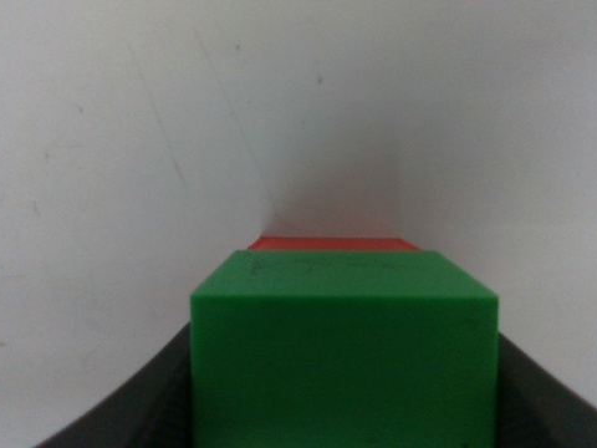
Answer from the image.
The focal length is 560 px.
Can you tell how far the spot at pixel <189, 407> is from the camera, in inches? 3.9
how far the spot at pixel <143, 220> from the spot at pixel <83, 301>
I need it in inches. 1.4
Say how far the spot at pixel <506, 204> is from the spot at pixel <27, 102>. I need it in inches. 6.5
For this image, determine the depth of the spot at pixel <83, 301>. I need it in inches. 7.7
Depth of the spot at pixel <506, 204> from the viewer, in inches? 7.5
